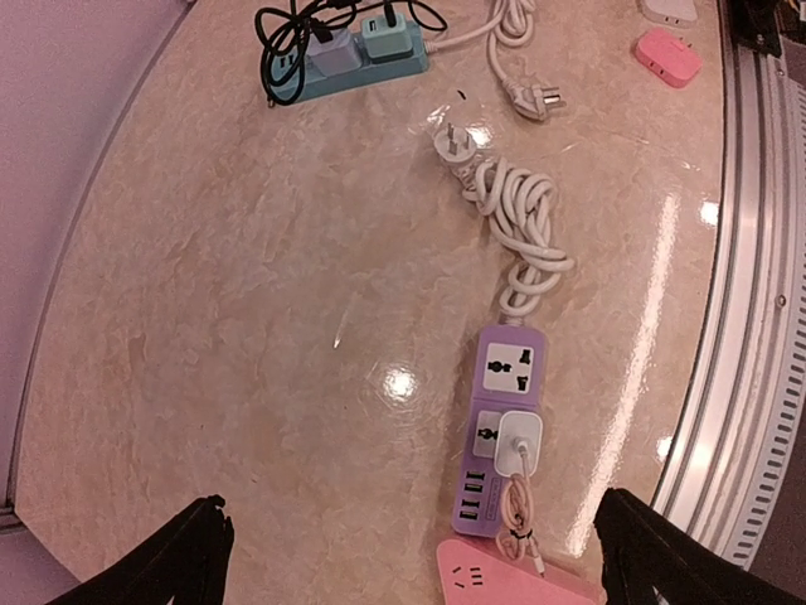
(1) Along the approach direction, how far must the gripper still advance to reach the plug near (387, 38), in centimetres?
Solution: 34.6 centimetres
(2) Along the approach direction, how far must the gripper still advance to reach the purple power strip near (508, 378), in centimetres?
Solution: 19.4 centimetres
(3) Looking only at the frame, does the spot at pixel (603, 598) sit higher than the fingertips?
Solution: no
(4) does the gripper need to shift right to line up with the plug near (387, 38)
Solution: no
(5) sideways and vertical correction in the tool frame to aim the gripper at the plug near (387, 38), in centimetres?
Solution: 1.4 centimetres left; 14.4 centimetres up
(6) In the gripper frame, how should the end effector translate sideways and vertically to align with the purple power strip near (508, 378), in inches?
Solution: 2.9 inches right; 3.9 inches down
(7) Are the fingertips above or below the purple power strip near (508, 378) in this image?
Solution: below
